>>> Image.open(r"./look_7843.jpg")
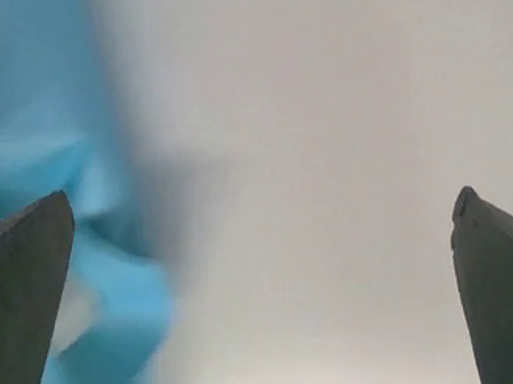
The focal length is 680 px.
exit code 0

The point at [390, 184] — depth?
~31.2 cm.

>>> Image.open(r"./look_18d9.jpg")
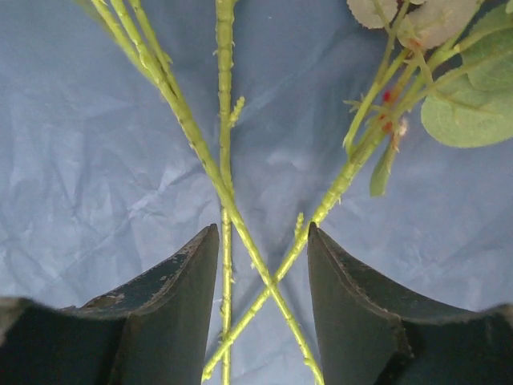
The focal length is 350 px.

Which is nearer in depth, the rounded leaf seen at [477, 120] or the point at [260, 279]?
The rounded leaf seen at [477, 120].

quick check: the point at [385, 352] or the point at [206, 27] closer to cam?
The point at [385, 352].

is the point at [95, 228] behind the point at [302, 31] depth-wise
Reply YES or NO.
YES.

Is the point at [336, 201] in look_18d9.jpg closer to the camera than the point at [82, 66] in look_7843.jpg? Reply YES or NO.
YES.

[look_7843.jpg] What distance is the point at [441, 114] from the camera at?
~30.0 cm.

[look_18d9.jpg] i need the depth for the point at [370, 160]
~16.9 cm.

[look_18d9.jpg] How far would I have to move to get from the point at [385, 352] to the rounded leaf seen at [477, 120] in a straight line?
~11.7 cm.

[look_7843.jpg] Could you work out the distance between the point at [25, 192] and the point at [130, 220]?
~5.4 cm.

